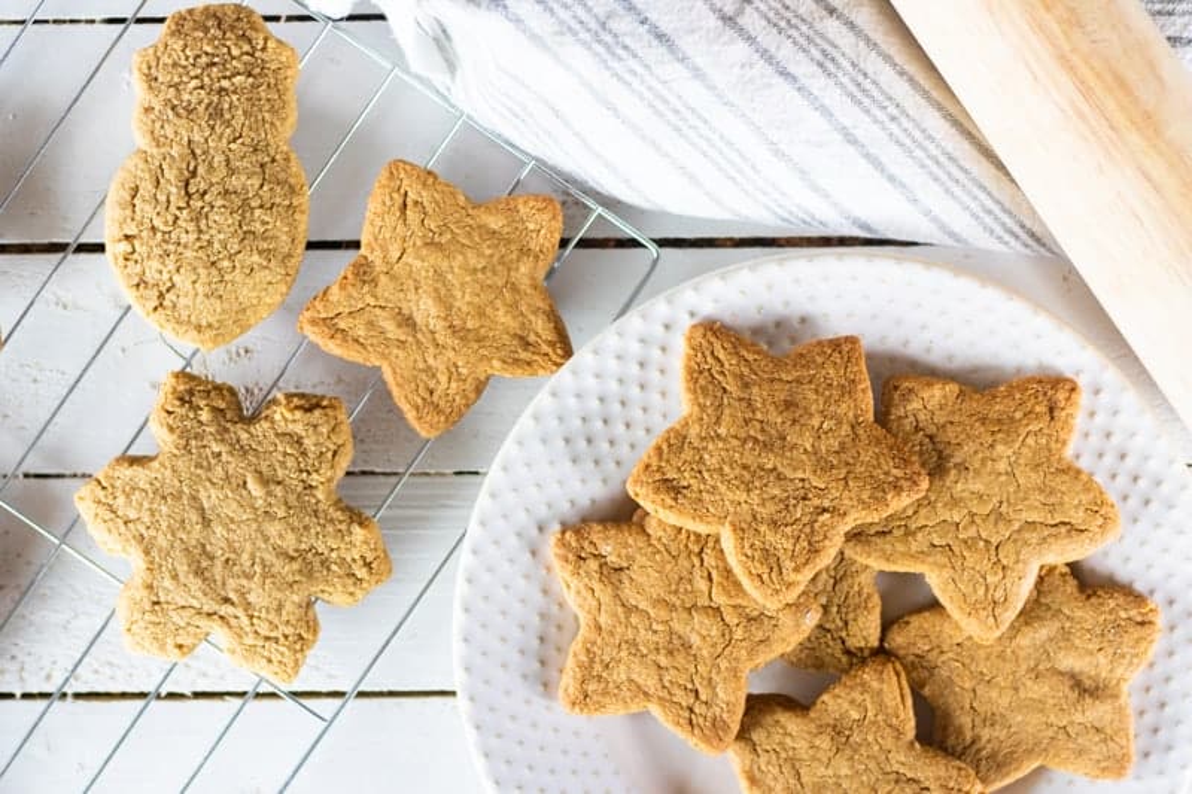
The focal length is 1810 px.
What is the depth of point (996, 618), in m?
0.470
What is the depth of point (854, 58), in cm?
42.5
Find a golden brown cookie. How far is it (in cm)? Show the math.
Pixel: (236, 525)
Endpoints: (188, 376), (283, 680)
Apparent size = sqrt((283 - 188)^2 + (680 - 376)^2) = 318 px
Real size ≈ 8.3 cm
Depth = focal length * real size / apparent size = 1810 * 8.3 / 318 = 47.2 cm
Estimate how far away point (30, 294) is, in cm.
49.5
